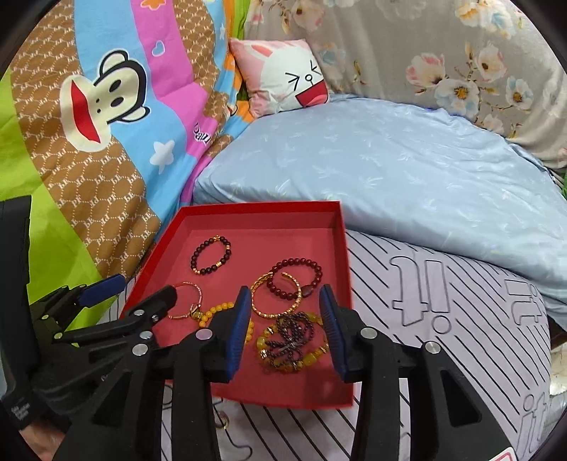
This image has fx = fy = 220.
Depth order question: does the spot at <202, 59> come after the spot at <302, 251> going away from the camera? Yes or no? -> yes
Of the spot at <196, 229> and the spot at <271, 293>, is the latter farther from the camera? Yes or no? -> no
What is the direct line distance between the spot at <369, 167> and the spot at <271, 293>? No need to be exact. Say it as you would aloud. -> twenty-eight centimetres
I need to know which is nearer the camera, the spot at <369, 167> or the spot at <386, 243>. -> the spot at <386, 243>
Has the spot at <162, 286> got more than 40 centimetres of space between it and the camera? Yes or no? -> no
